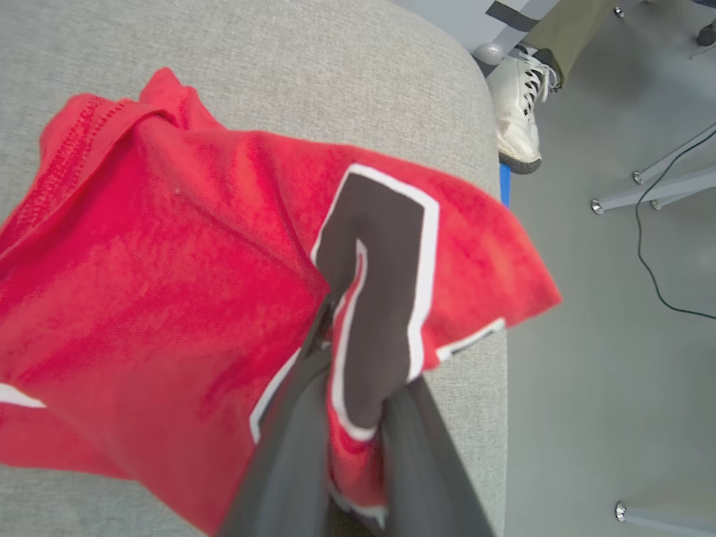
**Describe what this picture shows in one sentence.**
A gripper is pinching a red piece of fabric with black and white markings on a grey cloth-covered surface, with a person's shoe and some metal legs on the floor beyond.

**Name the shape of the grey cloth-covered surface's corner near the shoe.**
Rounded

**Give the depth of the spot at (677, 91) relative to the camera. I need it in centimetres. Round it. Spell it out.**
One hundred thirty-eight centimetres

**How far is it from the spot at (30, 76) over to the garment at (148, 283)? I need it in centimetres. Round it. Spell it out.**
Thirteen centimetres

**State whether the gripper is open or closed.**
The gripper is closed on the fabric.

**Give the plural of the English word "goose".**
Geese

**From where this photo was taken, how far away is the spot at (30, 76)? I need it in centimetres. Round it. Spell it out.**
Seventeen centimetres

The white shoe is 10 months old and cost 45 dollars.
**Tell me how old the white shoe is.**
The white shoe is 10 months old.

